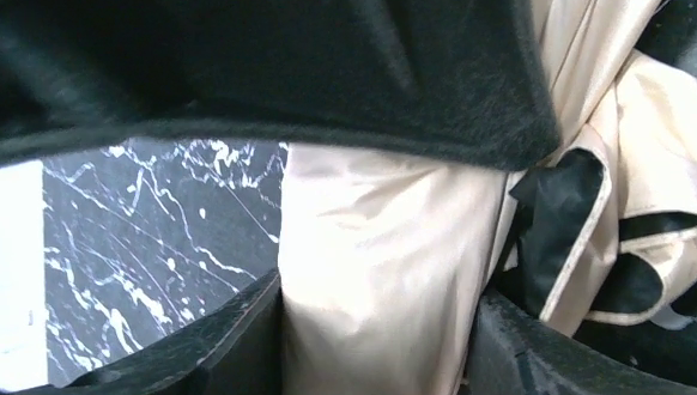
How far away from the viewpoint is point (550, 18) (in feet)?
0.324

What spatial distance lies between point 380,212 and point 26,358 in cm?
54.2

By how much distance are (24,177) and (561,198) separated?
519mm

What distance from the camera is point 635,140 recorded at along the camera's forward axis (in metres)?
0.103

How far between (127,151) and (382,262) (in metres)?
0.264

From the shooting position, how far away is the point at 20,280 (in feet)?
1.653

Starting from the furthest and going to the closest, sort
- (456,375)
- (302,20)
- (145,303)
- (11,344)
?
(11,344) > (145,303) > (456,375) > (302,20)

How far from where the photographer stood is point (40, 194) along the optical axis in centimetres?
48.0

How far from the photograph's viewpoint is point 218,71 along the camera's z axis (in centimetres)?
7.1

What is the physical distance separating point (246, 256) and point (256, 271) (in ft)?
0.033

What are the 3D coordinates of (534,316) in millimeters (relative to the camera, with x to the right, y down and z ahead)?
(39, 25, 106)

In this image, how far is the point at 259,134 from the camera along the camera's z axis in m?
0.077

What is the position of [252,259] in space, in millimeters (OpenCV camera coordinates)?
(-43, 28, 235)

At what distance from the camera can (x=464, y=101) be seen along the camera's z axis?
0.298ft

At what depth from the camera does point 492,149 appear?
0.098m

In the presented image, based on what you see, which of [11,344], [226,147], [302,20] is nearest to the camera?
[302,20]

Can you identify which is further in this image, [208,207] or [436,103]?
[208,207]

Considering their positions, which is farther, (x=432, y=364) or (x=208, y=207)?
(x=208, y=207)

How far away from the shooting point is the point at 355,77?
0.263 ft

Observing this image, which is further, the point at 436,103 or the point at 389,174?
the point at 389,174

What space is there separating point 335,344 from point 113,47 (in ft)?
0.252

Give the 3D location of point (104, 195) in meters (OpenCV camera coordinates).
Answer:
(-0.165, -0.001, 0.364)

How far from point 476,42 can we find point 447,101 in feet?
0.035
